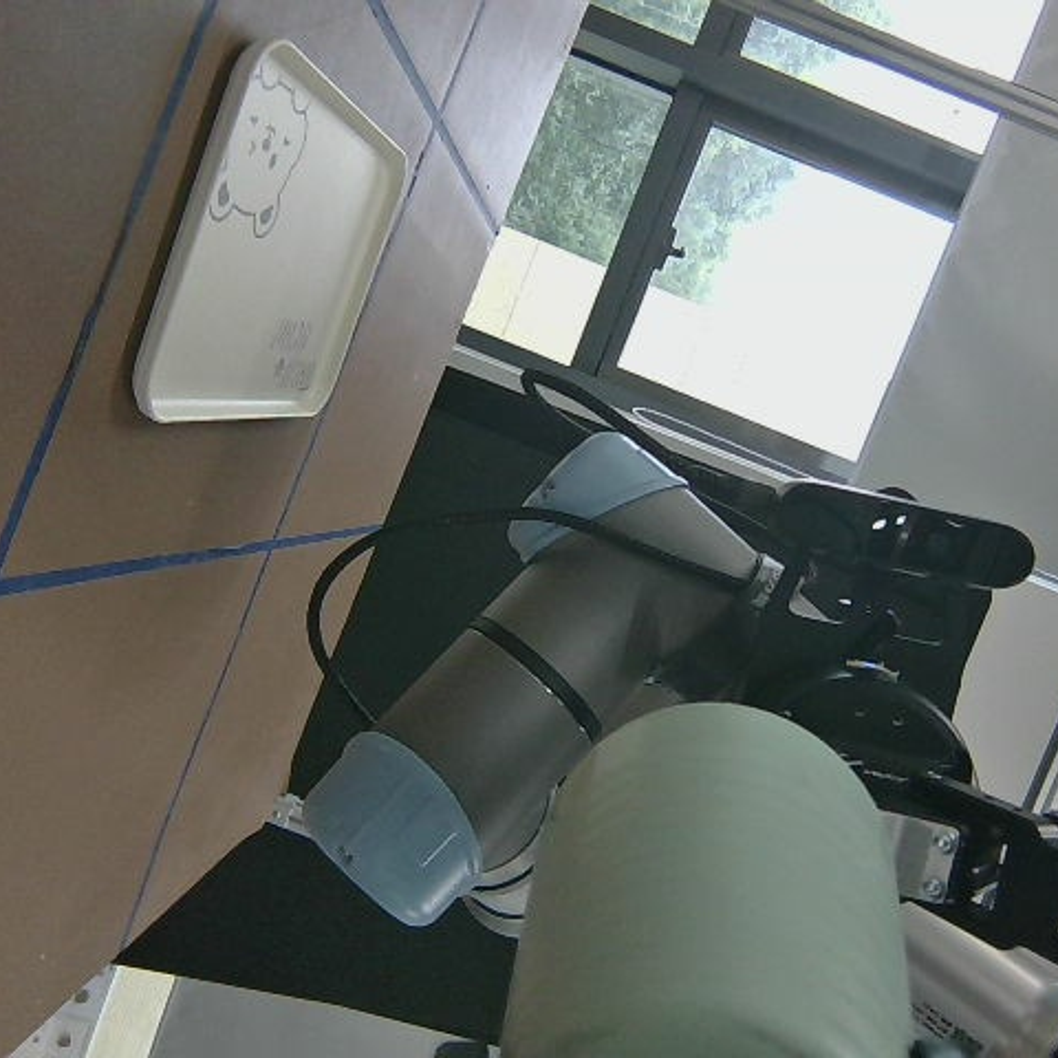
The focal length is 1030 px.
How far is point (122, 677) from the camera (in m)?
0.702
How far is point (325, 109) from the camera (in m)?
0.658
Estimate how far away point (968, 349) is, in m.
2.409
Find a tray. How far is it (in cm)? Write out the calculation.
Position in the image: (300, 181)
Opposite edges: (220, 416), (333, 87)
Size in pixels = √((333 - 220)² + (416 - 87)²) = 348 px
Physical size ≈ 22.2 cm
Depth = focal length × physical size / size in pixels = 1030 × 22.2 / 348 = 65.7 cm
